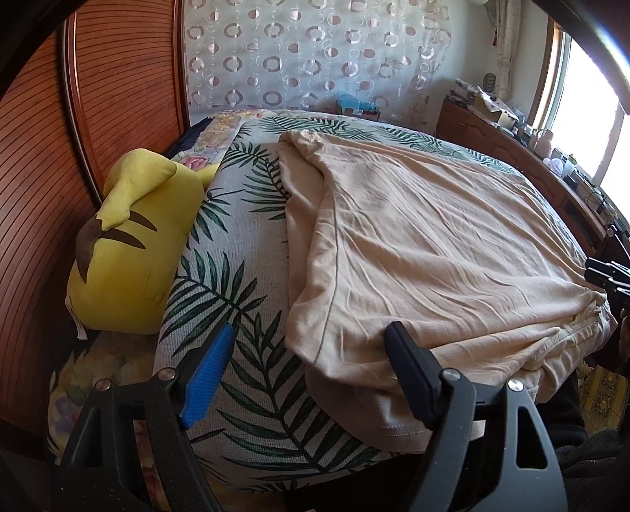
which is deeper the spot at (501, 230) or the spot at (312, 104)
spot at (312, 104)
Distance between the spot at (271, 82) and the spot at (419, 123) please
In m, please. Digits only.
1.33
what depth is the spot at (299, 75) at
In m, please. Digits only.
1.48
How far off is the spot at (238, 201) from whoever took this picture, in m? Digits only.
0.20
